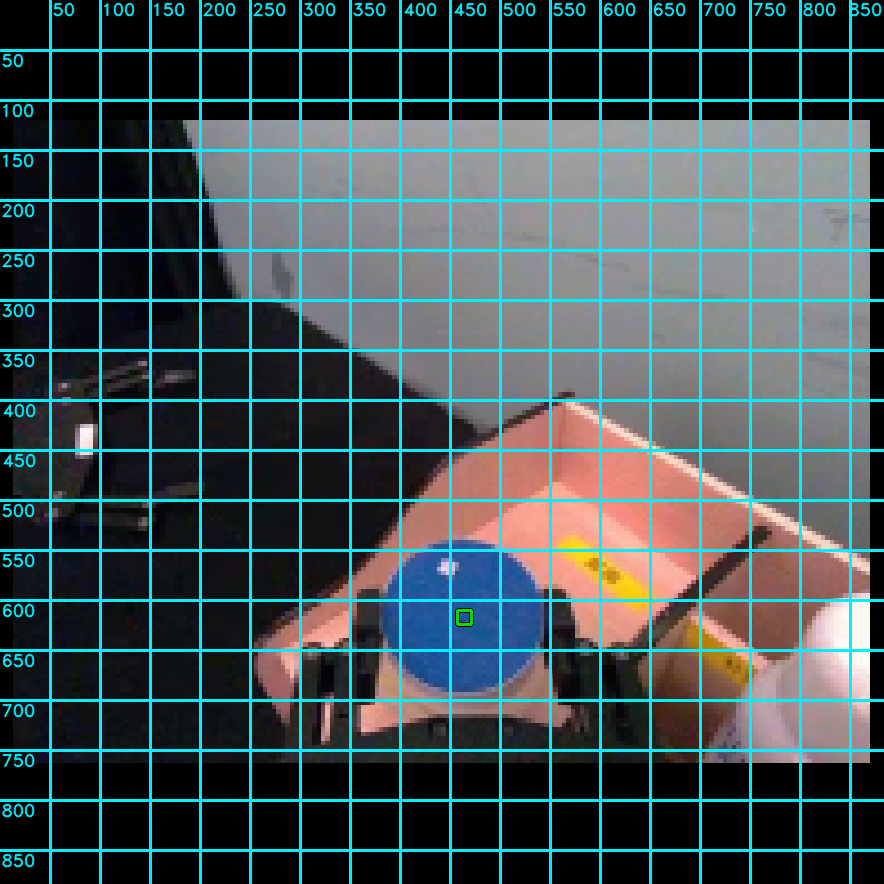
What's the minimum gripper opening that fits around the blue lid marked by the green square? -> 4.6 cm.
